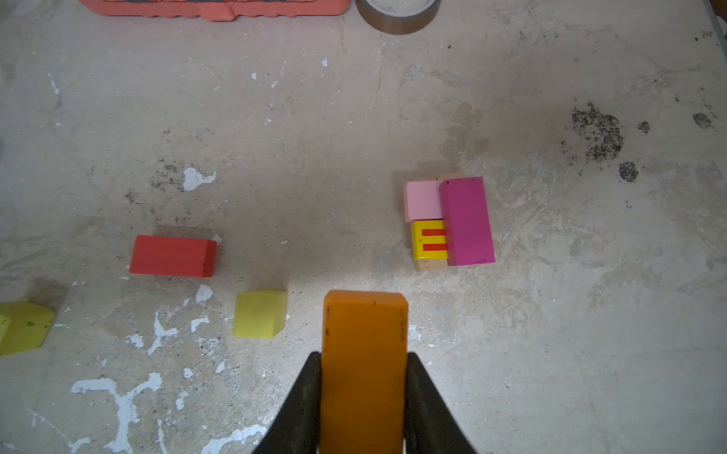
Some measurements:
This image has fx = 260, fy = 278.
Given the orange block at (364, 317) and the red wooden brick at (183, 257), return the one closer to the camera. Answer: The orange block
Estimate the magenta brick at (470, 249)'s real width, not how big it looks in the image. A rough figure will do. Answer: 3cm
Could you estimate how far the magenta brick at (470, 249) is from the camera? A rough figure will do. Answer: 18cm
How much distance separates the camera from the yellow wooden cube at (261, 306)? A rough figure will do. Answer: 19cm
